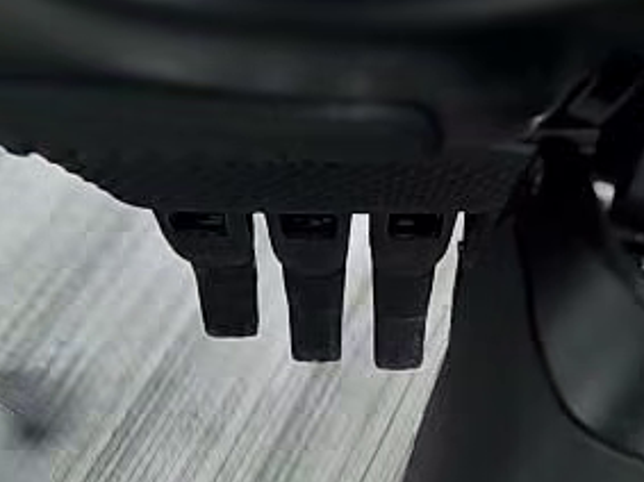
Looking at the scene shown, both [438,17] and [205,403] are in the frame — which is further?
[205,403]

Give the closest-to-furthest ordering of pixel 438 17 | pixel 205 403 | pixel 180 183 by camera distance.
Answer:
1. pixel 438 17
2. pixel 180 183
3. pixel 205 403

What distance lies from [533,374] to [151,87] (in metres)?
0.04

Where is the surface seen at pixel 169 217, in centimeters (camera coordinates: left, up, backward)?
(2.4, 0.3, -11.2)

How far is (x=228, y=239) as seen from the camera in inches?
5.06

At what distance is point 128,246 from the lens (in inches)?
26.19

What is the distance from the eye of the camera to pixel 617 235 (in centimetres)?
6.5

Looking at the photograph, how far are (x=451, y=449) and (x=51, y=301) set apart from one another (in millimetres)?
614

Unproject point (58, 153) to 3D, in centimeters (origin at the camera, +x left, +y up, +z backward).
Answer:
(2.6, 0.8, -7.2)

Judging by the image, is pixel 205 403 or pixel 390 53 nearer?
pixel 390 53

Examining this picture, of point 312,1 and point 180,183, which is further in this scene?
point 180,183

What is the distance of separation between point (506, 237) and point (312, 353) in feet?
0.47

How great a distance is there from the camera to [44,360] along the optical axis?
61.0 centimetres

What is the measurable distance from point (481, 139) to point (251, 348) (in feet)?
2.05

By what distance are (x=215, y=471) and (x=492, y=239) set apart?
606 mm

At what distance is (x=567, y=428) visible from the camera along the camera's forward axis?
57 mm

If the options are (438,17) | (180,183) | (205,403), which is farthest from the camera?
(205,403)

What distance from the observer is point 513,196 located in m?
0.07

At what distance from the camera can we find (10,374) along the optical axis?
59.8 centimetres

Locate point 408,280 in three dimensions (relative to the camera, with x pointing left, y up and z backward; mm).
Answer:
(-18, -8, -142)

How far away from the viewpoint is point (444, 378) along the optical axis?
0.07 meters

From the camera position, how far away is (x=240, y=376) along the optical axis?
2.163 feet
